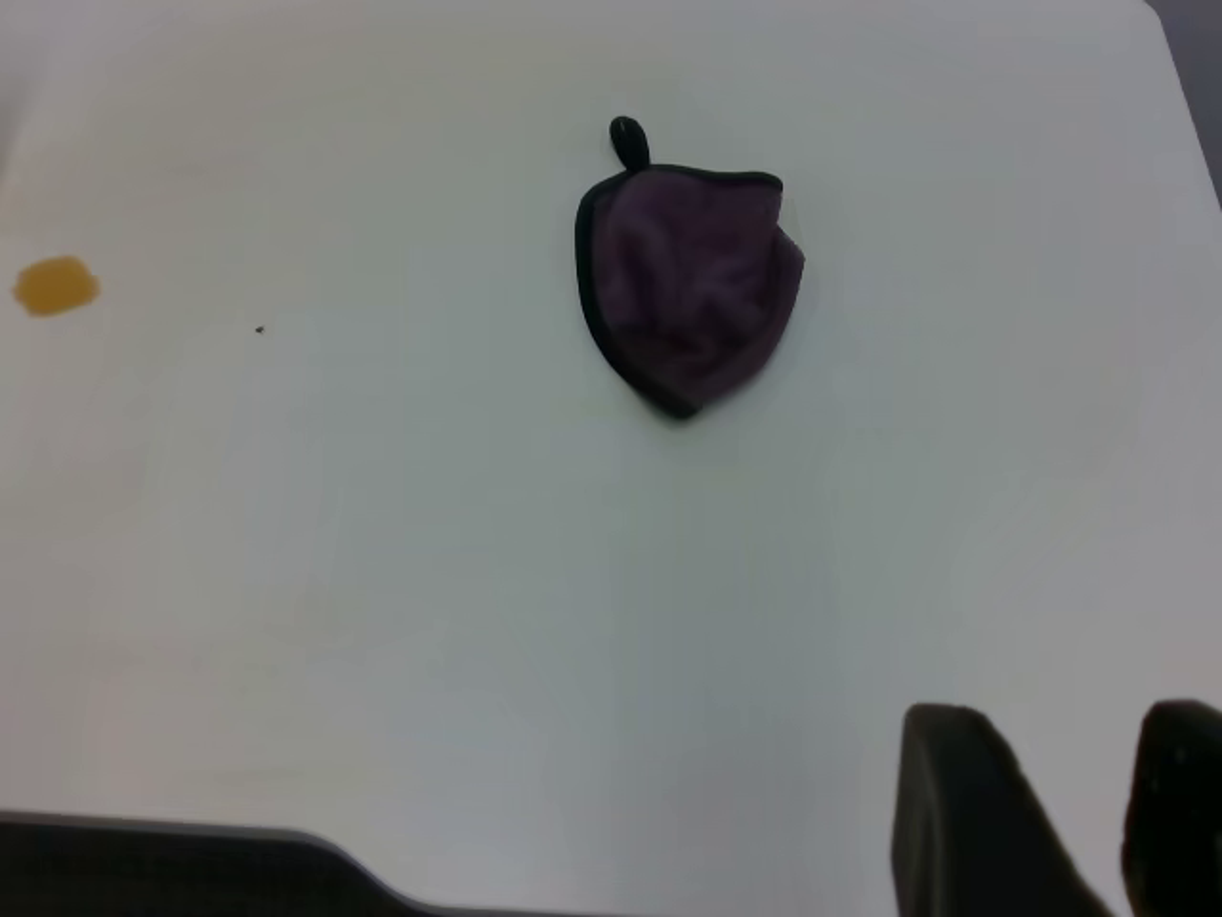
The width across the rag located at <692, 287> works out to twelve centimetres.
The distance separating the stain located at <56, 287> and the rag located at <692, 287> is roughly thirty-two centimetres.
